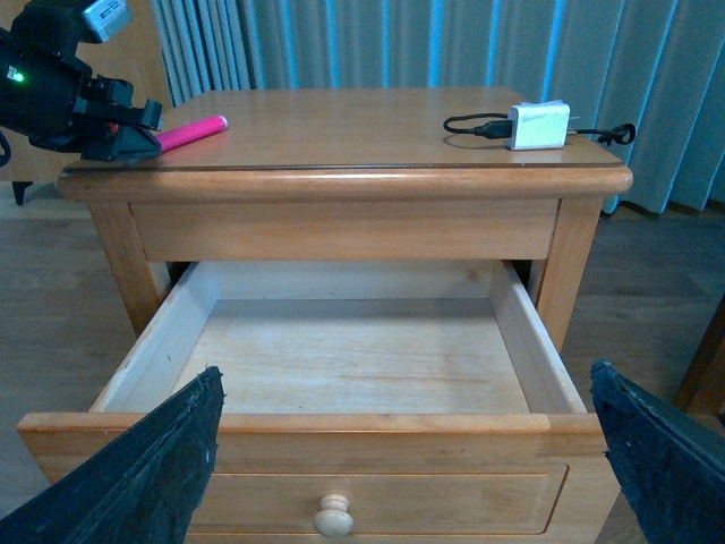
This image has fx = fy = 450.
Which half of the picture (right or left) would you mask so that the white charger located at (x=537, y=125) disappears?
right
After turning the printed photo 180 degrees, which side of the white charger located at (x=537, y=125) is the knob located at (x=332, y=516) on, right or left?
right
